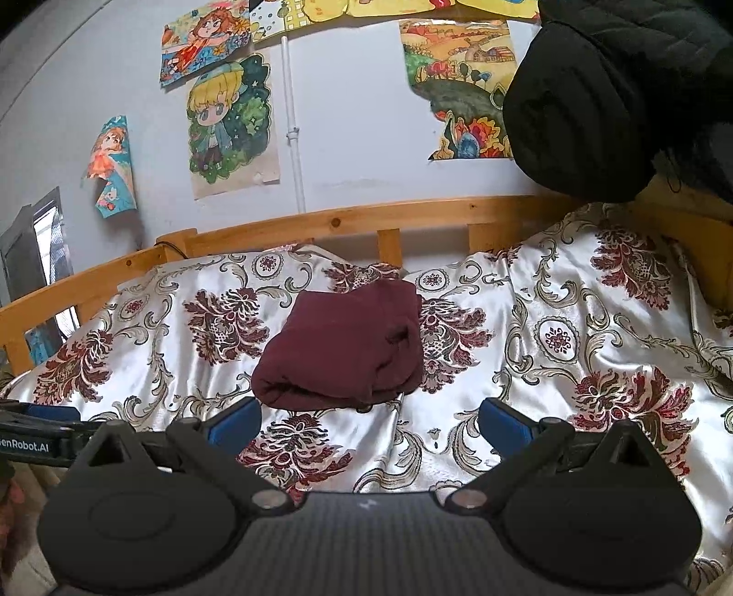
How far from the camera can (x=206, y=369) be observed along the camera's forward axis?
457mm

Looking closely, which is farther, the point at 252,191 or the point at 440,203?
the point at 252,191

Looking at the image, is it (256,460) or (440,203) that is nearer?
(256,460)

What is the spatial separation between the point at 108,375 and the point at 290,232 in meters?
0.49

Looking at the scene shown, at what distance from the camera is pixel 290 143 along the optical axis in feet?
2.36

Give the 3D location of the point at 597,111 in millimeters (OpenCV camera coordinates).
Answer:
(305, -278, 316)

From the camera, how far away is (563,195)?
61.7 cm

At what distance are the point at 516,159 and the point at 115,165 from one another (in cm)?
97.3

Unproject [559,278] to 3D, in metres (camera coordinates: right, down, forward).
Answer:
(0.303, -0.065, 0.482)

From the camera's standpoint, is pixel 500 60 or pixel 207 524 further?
pixel 500 60

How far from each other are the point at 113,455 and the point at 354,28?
0.90m

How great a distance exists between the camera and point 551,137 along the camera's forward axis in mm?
385

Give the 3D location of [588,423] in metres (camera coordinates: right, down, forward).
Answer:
(0.226, 0.108, 0.288)

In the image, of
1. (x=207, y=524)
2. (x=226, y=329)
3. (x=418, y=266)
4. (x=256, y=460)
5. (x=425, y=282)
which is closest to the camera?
(x=207, y=524)

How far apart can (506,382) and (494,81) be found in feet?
2.17

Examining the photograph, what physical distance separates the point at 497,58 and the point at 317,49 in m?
0.43

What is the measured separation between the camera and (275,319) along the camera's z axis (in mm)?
597

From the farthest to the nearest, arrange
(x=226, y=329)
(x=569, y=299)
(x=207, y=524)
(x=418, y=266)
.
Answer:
(x=418, y=266), (x=226, y=329), (x=569, y=299), (x=207, y=524)

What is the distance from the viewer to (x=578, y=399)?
0.33 meters

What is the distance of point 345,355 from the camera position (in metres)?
0.41

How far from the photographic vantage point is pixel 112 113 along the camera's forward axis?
0.72 metres

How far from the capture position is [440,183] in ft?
2.33

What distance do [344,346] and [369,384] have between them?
0.07 meters
